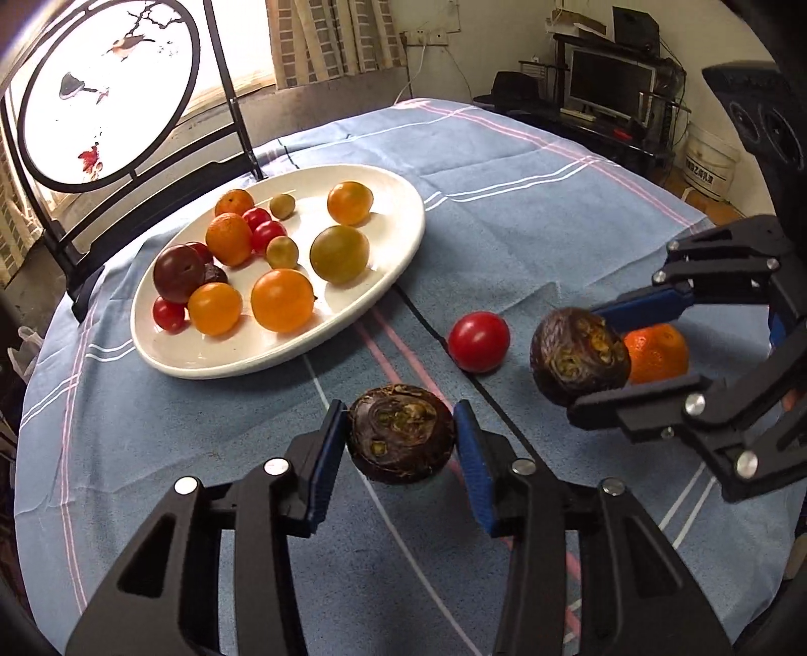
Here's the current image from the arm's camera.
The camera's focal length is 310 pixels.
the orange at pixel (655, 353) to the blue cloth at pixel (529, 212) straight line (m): 0.180
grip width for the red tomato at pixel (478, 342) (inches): 1.2
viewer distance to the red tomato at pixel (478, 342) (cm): 14.3
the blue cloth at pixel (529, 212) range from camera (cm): 25.0
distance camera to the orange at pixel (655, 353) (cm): 11.7
